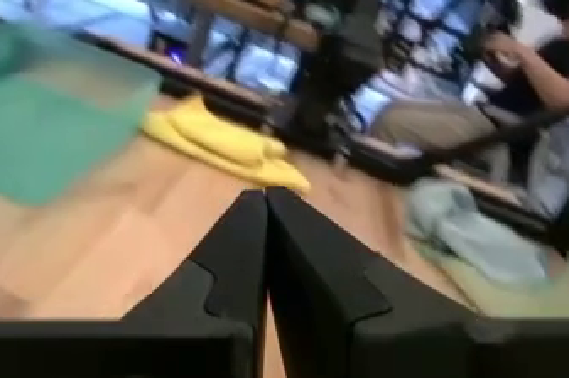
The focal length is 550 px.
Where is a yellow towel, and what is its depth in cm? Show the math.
Location: (227, 145)
Edge pixels: (163, 111), (308, 184)
Apparent size = √((308 - 163)² + (184 - 111)²) = 162 px
True size ≈ 17.8 cm
Depth = focal length · true size / apparent size = 550 · 17.8 / 162 = 60.4 cm
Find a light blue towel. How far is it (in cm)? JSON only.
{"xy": [448, 223], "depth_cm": 55.9}
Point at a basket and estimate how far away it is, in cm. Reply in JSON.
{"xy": [27, 102], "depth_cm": 55.8}
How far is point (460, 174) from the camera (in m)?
0.773
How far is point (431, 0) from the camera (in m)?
2.715
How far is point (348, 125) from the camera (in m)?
0.738
